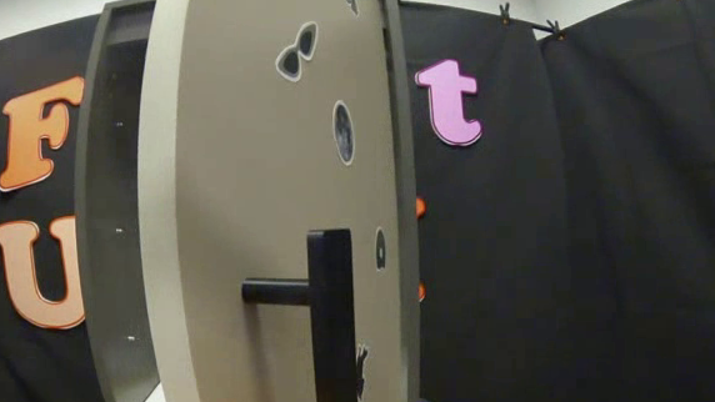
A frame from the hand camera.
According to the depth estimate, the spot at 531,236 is 97.2 centimetres from the camera.
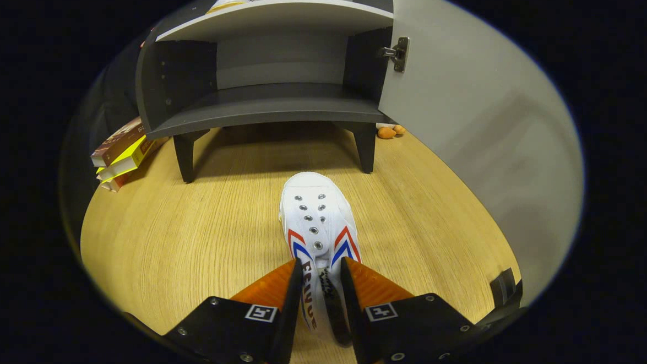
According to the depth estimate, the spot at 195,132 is 19.9 centimetres from the camera.
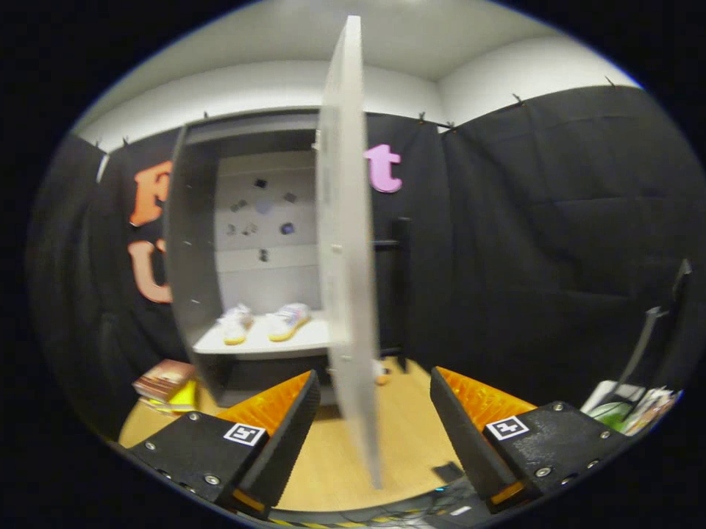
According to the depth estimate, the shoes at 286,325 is 56.8 centimetres from the camera.
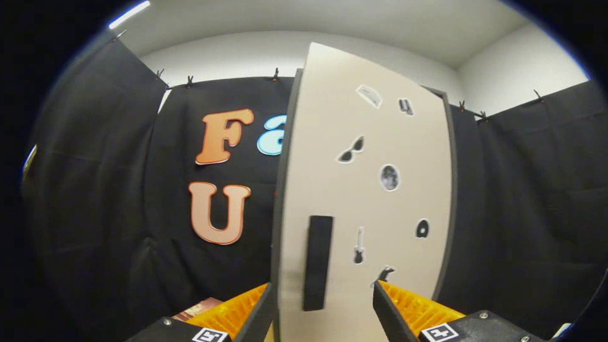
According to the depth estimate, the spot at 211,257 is 70.0 centimetres from the camera.
